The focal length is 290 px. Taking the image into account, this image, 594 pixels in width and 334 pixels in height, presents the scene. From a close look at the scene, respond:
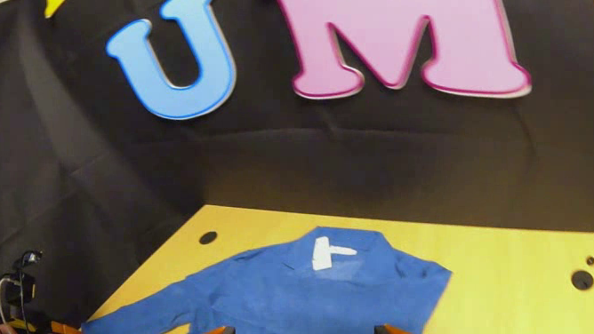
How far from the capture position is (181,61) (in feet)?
1.671

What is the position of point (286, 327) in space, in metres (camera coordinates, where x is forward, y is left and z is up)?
(0.385, 0.016, -0.287)

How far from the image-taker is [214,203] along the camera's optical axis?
0.828 m

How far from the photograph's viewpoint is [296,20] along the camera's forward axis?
38.6 centimetres

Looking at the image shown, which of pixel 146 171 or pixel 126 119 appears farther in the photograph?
pixel 146 171

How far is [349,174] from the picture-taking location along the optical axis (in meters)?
0.557

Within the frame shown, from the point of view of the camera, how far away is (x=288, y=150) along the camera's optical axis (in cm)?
57.8

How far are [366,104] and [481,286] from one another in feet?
1.284

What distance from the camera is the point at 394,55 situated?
14.38 inches

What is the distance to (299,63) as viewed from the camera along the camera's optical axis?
0.439 metres

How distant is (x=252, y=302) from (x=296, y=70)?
466mm

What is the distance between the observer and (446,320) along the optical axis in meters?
0.324

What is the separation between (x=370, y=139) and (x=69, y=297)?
1214mm

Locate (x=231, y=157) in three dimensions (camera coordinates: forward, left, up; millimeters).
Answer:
(656, 152, 27)

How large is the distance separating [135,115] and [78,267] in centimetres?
69.2

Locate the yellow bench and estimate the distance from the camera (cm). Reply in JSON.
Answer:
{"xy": [525, 313], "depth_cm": 27.5}

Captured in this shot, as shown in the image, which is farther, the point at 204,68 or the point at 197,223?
the point at 197,223

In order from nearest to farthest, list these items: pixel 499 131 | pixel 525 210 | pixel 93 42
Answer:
pixel 499 131 → pixel 525 210 → pixel 93 42
